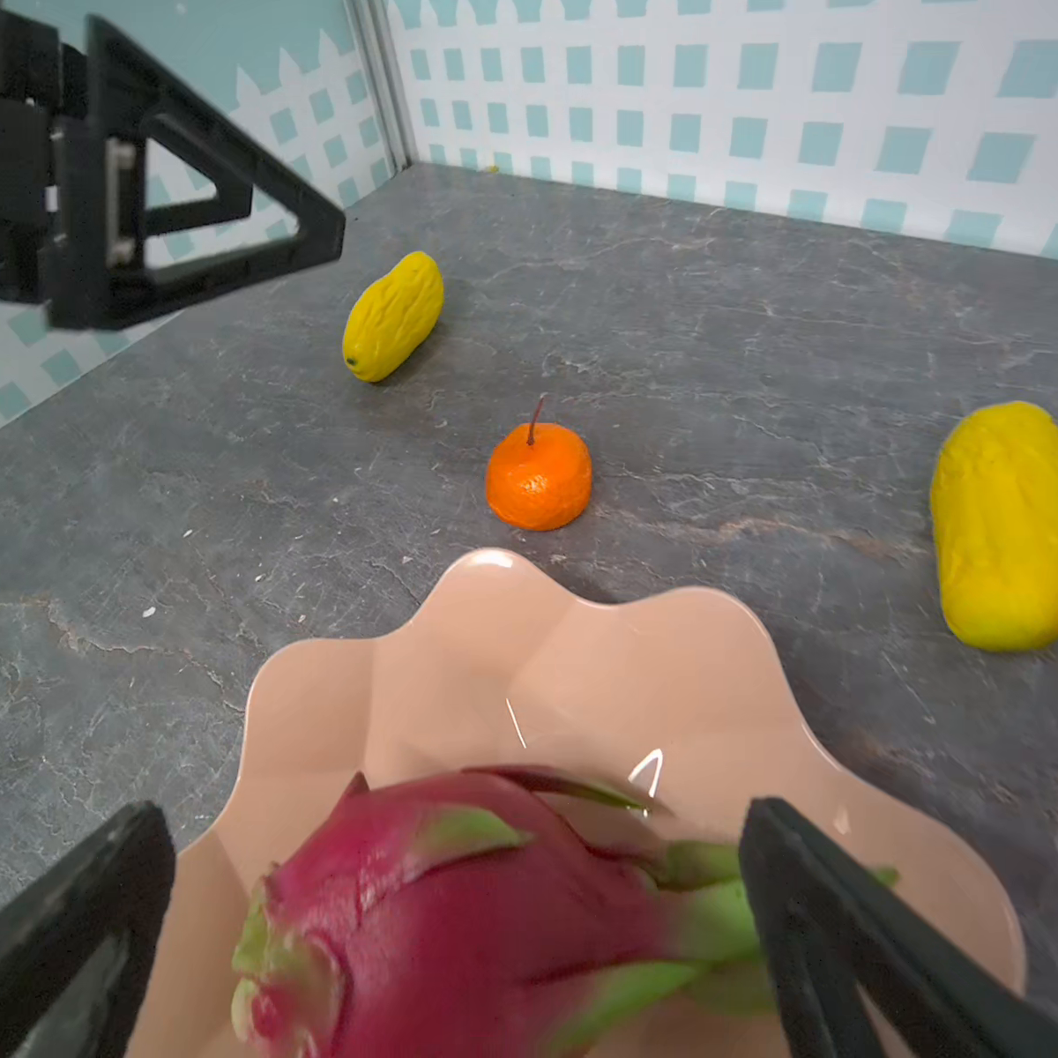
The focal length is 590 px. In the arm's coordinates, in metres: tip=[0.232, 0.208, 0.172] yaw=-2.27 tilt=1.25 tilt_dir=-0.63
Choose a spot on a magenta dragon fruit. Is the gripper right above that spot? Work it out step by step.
Magenta dragon fruit: pixel (449, 906)
Spot straight below the gripper: (517, 951)
Error right in the image ≈ -0.016 m
Error up in the image ≈ 0.009 m
Image right, in the arm's axes = (cos(yaw), sin(yaw)) = (cos(-2.27), sin(-2.27)) = (-0.644, -0.765)
Image up, in the arm's axes = (-sin(yaw), cos(yaw)) = (0.765, -0.644)
Move = error right * image right + error up * image up = -0.016 * (-0.644, -0.765) + 0.009 * (0.765, -0.644) = (0.017, 0.006) m
Goal = tip + move = (0.232, 0.208) + (0.017, 0.006) = (0.249, 0.214) m
Length of the move = sqrt(0.017^2 + 0.006^2) = 0.018 m
Lined up (within 0.02 m)? 0.018 < 0.02, so yes
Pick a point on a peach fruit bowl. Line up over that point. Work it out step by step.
Peach fruit bowl: pixel (495, 578)
Spot straight below the gripper: (517, 951)
Error right in the image ≈ -0.002 m
Error up in the image ≈ 0.128 m
Image right, in the arm's axes = (cos(yaw), sin(yaw)) = (cos(-2.27), sin(-2.27)) = (-0.644, -0.765)
Image up, in the arm's axes = (-sin(yaw), cos(yaw)) = (0.765, -0.644)
Move = error right * image right + error up * image up = -0.002 * (-0.644, -0.765) + 0.128 * (0.765, -0.644) = (0.099, -0.081) m
Goal = tip + move = (0.232, 0.208) + (0.099, -0.081) = (0.331, 0.127) m
Length of the move = sqrt(0.099^2 + (-0.081)^2) = 0.128 m
Lined up before the move (within 0.02 m)? 0.128 >= 0.02, so no
